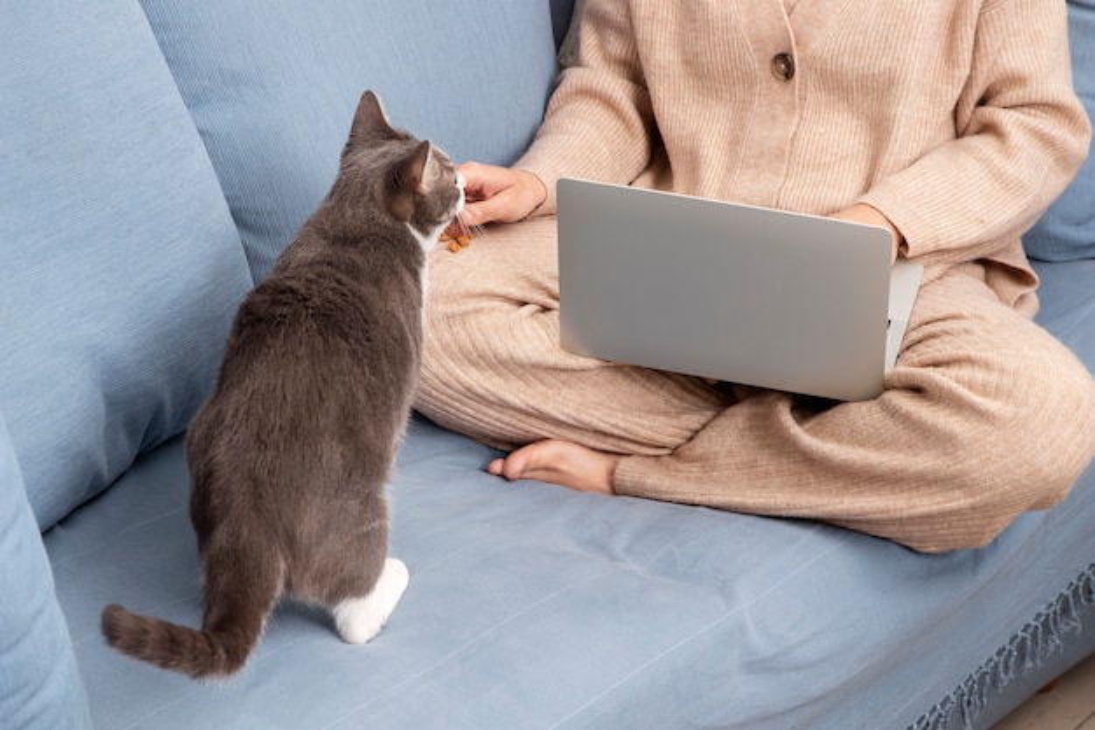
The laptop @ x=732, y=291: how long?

around 0.3 m

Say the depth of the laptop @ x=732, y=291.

around 2.0 m

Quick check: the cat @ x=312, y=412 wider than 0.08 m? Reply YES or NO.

YES

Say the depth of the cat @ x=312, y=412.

around 1.8 m

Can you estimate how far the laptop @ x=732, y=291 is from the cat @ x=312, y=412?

around 0.4 m

